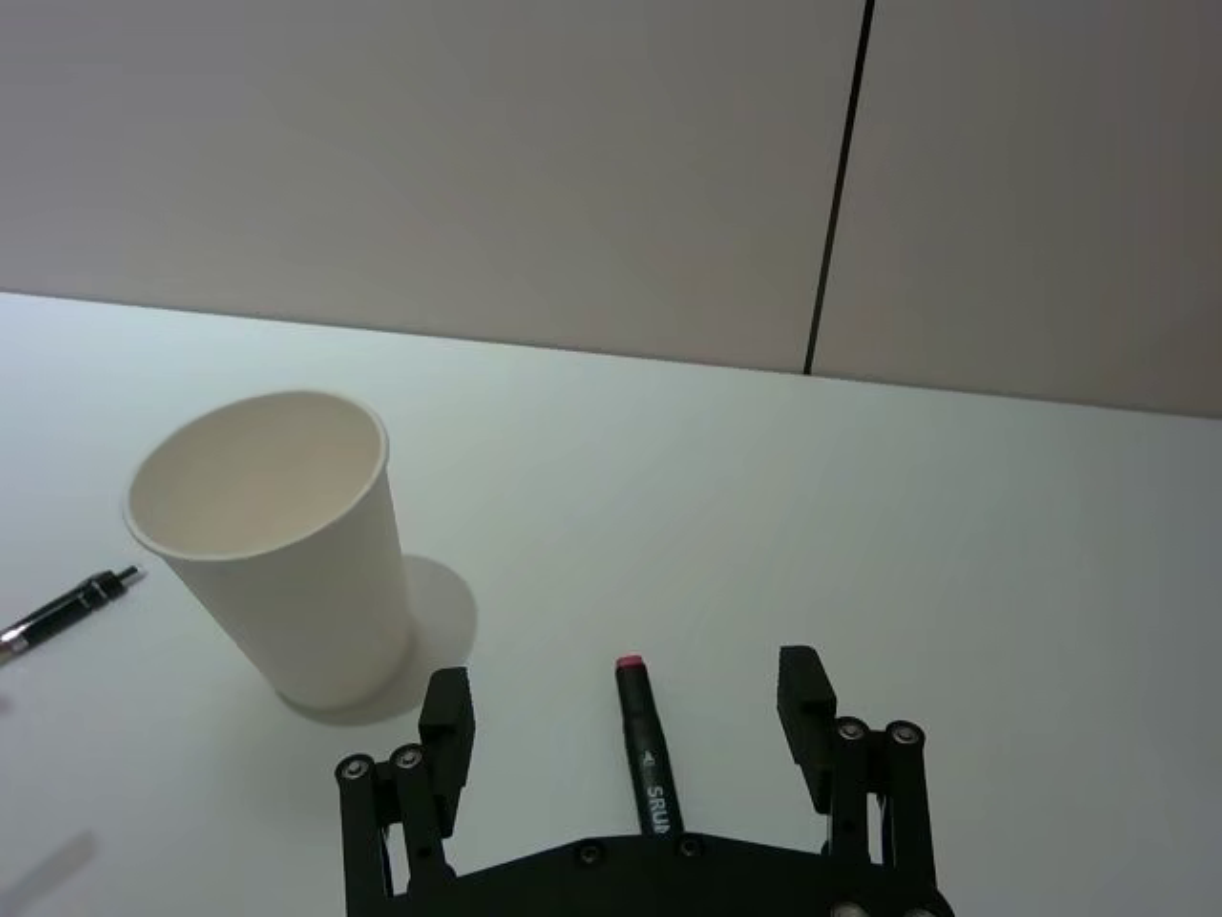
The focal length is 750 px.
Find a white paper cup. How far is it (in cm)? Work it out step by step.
Position in the image: (264, 505)
Edge pixels: (201, 417), (408, 642)
Size in the image = √((408 - 201)² + (642 - 417)²) = 306 px
Real size ≈ 12.2 cm
Depth = focal length × real size / size in the image = 750 × 12.2 / 306 = 29.9 cm
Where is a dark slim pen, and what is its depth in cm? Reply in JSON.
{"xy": [659, 816], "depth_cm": 26.3}
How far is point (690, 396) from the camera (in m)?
0.466
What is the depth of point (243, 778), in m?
0.298
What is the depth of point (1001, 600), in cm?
34.7
